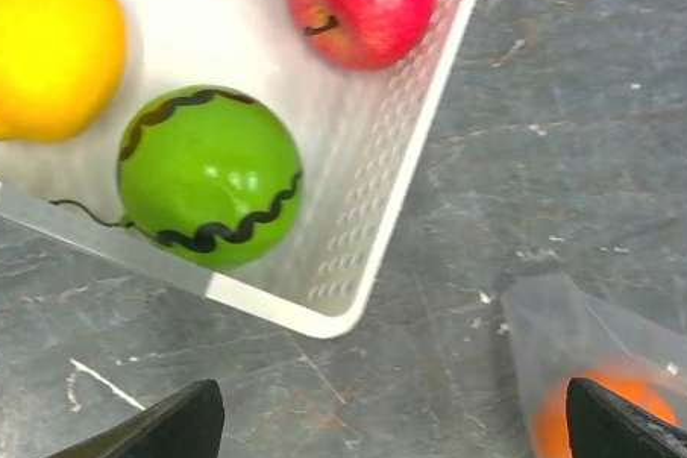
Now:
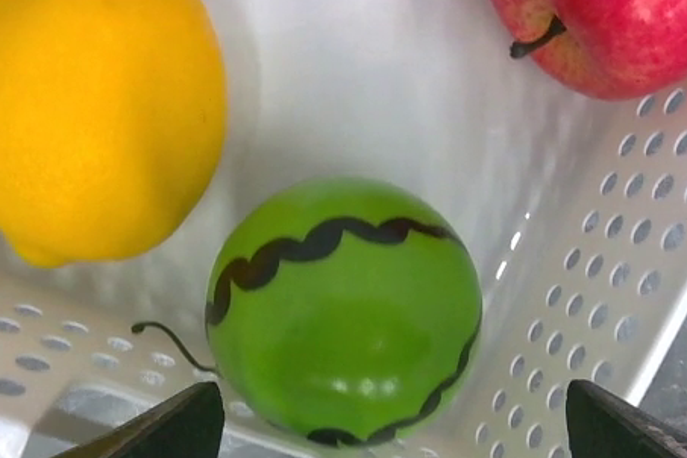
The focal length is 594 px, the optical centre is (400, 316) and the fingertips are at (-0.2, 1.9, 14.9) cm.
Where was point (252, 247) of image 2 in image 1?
[156, 106]
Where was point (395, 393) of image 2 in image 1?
[254, 184]
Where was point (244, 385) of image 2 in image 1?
[148, 203]
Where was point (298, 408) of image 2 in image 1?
[188, 202]
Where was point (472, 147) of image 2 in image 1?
[290, 109]
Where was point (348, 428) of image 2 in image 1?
[222, 221]
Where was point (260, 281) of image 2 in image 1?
[163, 118]
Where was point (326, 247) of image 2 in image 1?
[205, 99]
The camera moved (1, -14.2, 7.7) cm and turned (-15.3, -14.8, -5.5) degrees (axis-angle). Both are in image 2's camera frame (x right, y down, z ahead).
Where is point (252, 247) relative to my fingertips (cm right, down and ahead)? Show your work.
In image 1: (156, 106)
Lens distortion: small
With the camera's turn undone = (156, 106) rotated by (15.3, 14.8, 5.5) degrees = (330, -91)
Parallax in y = -91 − 247 = -338 px
Pixels from centre = -91 − 316 = -407 px
Depth = (focal length × move down − pixels from centre × move ahead) ÷ parallax = (594 × (-14.2) − (-407) × 7.7) ÷ (-338) = (-8434.8 − (-3133.9)) ÷ (-338) = -5300.9 ÷ (-338) = 15.7 cm
Right of the camera = (x − centre x) × depth ÷ focal length = (252 − 400) × 15.7 ÷ 594 = -3.9 cm
Down from the camera = (y − centre y) × depth ÷ focal length = (247 − 316) × 15.7 ÷ 594 = -1.8 cm
From the fingertips = (right, down, depth) − fingertips = (-3.9, -1.8, 15.7) − (-0.2, 1.9, 14.9) = (-3.7, -3.7, 0.8) cm
Is that point where the fingertips would close? no
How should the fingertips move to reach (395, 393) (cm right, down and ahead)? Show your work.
In image 1: (254, 184)
Lens distortion: small
With the camera's turn undone = (254, 184) rotated by (15.3, 14.8, 5.5) degrees = (426, 1)
Parallax in y = 1 − 393 = -392 px
Pixels from centre = 1 − 316 = -315 px
Depth = (focal length × move down − pixels from centre × move ahead) ÷ parallax = (594 × (-14.2) − (-315) × 7.7) ÷ (-392) = (-8434.8 − (-2425.5)) ÷ (-392) = -6009.3 ÷ (-392) = 15.3 cm
Right of the camera = (x − centre x) × depth ÷ focal length = (395 − 400) × 15.3 ÷ 594 = -0.1 cm
Down from the camera = (y − centre y) × depth ÷ focal length = (393 − 316) × 15.3 ÷ 594 = 2.0 cm
From the fingertips = (right, down, depth) − fingertips = (-0.1, 2.0, 15.3) − (-0.2, 1.9, 14.9) = (0.1, 0.1, 0.4) cm
Is that point where the fingertips would close? yes
